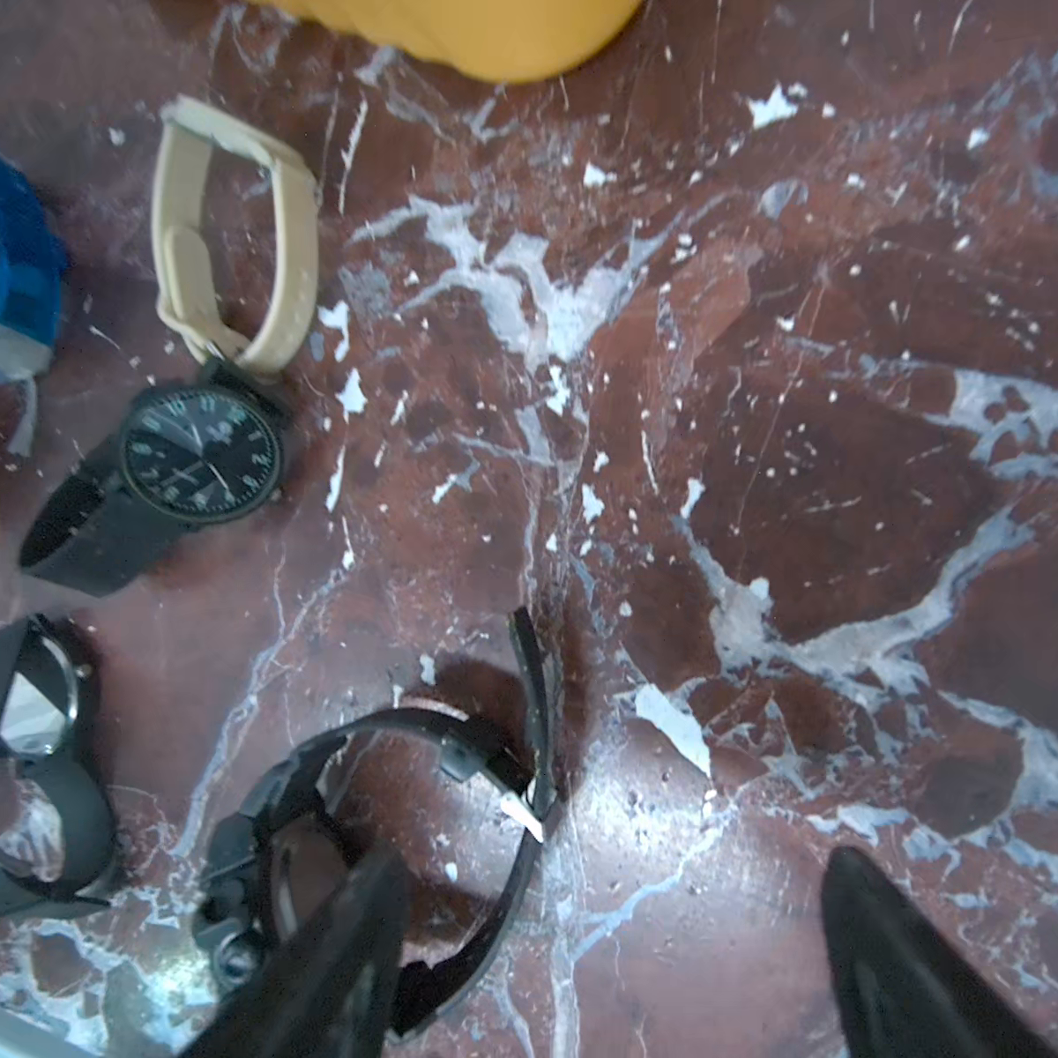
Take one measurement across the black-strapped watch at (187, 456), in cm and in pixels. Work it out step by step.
Physical span ≈ 9.2 cm
Edges: (19, 553), (282, 403)
Span in pixels = sqrt((282 - 19)^2 + (553 - 403)^2) = 303 px
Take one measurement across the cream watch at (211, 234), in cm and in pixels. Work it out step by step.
Physical span ≈ 5.2 cm
Edges: (151, 233), (317, 238)
Span in pixels = sqrt((317 - 151)^2 + (238 - 233)^2) = 166 px
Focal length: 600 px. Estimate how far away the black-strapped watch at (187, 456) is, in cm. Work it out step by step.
Depth = focal length * physical span / span in pixels = 600 * 9.2 / 303 = 18.2 cm
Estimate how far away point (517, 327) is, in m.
0.17
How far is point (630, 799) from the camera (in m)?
0.17
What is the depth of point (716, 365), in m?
0.16
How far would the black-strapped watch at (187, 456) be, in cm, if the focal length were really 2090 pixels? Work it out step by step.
Depth = focal length * physical span / span in pixels = 2090 * 9.2 / 303 = 63.5 cm
